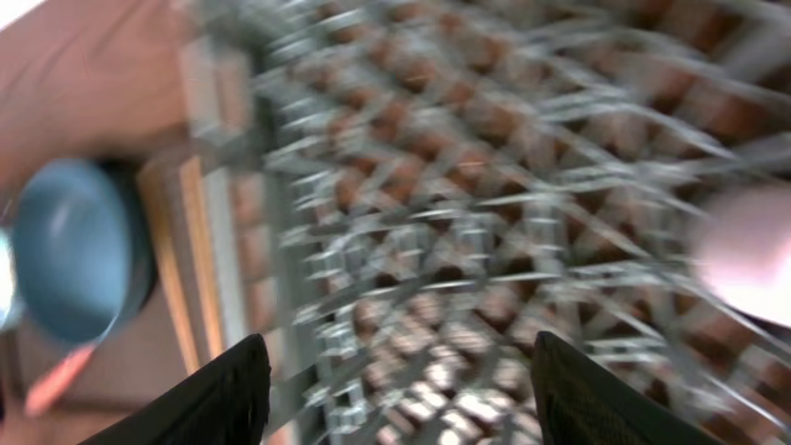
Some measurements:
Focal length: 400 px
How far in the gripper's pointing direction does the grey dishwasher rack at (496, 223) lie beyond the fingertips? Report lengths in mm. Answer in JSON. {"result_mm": 193}
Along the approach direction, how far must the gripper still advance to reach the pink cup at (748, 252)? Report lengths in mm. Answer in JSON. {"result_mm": 131}
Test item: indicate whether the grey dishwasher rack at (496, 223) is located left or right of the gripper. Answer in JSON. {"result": "right"}
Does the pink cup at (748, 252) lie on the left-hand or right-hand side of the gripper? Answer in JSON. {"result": "right"}
